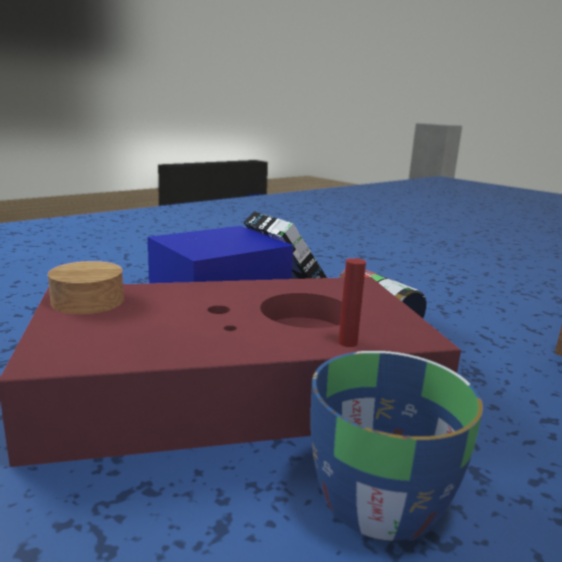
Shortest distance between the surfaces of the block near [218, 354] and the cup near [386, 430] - 1.2 cm
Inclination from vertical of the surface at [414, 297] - 1 deg
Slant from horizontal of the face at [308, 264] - 89 deg
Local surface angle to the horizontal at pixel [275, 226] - 39 deg
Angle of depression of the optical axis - 19 deg
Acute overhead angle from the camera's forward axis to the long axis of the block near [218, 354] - 76 deg
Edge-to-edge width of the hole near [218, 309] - 1.2 cm
